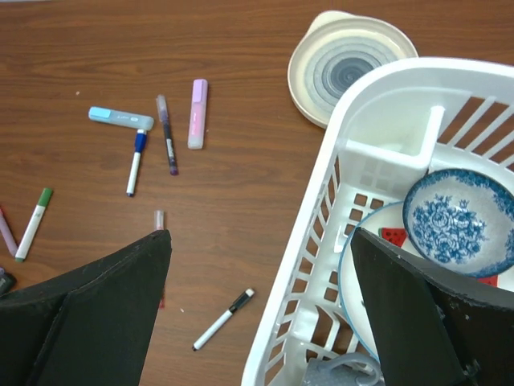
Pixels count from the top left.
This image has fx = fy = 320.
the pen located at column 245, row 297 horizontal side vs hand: left
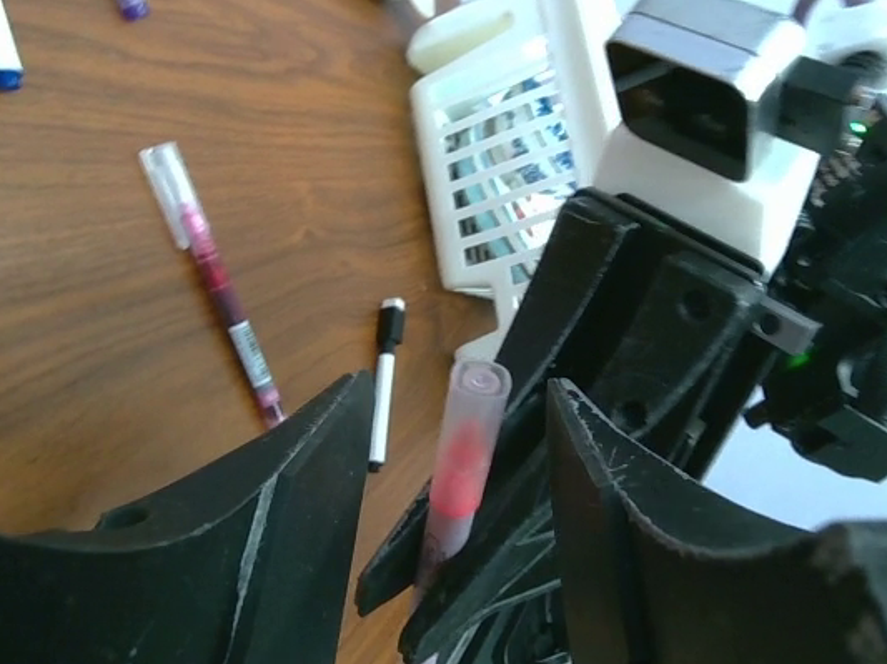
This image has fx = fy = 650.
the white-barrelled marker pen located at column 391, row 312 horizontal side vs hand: left
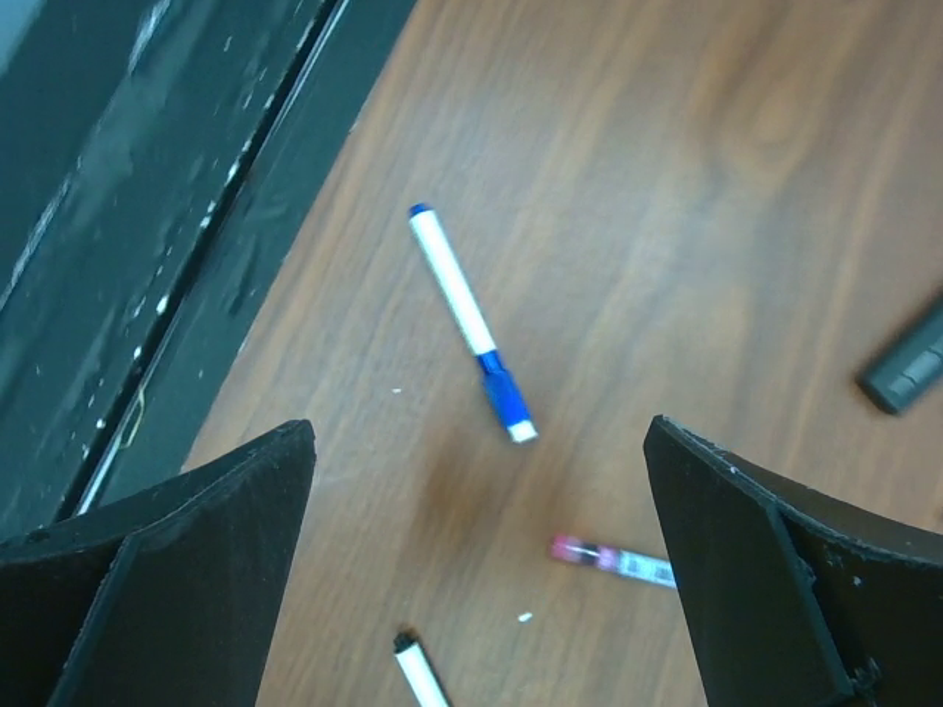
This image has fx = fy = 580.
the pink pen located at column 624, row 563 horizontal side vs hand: right
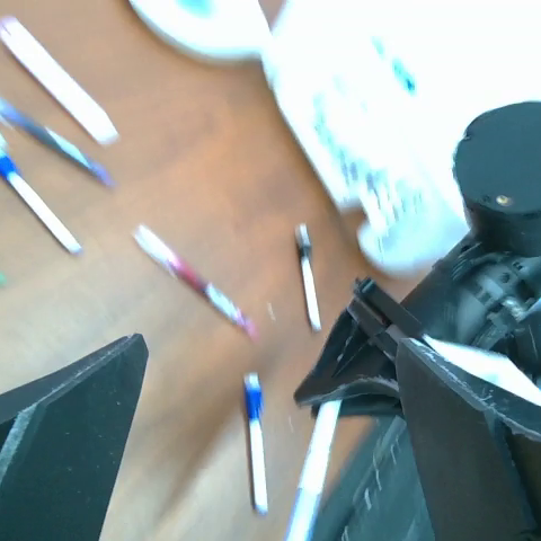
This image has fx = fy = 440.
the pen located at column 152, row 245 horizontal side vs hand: left
